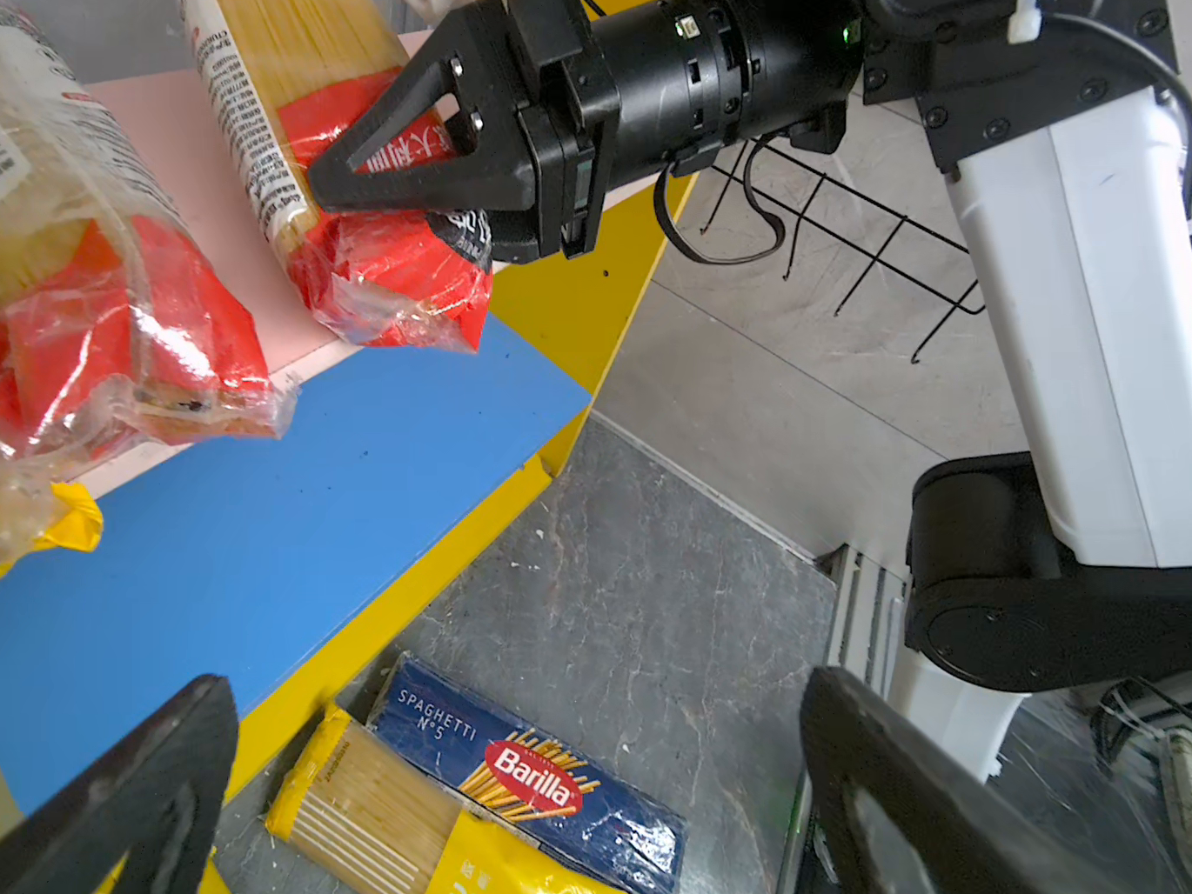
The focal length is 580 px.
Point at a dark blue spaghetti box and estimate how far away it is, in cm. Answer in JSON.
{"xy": [587, 819], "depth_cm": 45.4}
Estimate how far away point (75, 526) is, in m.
0.138
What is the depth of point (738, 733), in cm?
56.0
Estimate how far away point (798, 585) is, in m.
0.684
